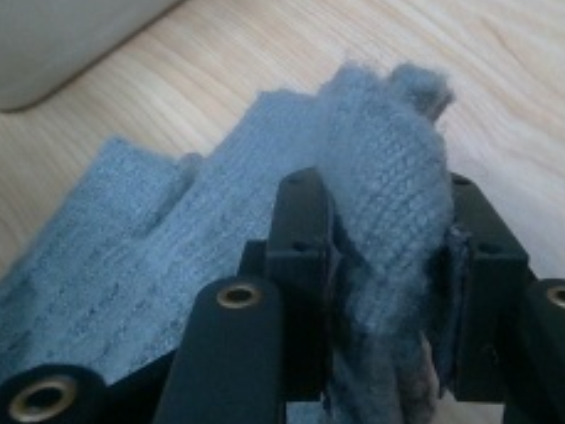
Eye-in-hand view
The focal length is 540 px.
Could you estimate how far the spot at pixel column 546, row 232 is from the camera? A rough figure will do.
Answer:
About 17 cm.
Could you estimate how far the spot at pixel column 499, row 102 is from the camera? A rough figure will do.
Answer:
About 20 cm.
Could you estimate how far the spot at pixel column 553, row 112 is from the camera? A rough figure will do.
Answer:
About 19 cm.
Could you estimate how far the spot at pixel column 553, row 228 is from the camera? A rough figure will do.
Answer:
About 17 cm.
Could you estimate how far the spot at pixel column 511, row 410 is from the camera? A rough figure will do.
Answer:
About 7 cm.
Could you estimate how far the spot at pixel column 531, row 247 is from the camera? A rough figure will do.
Answer:
About 17 cm.
quick q: the spot at pixel column 526, row 154 under 10 cm from the cam? Reply YES or NO.
Answer:
NO
What's the length of the vector from the spot at pixel column 553, row 112 to the spot at pixel column 511, row 410? A rough figure will do.
Answer:
Approximately 16 cm.
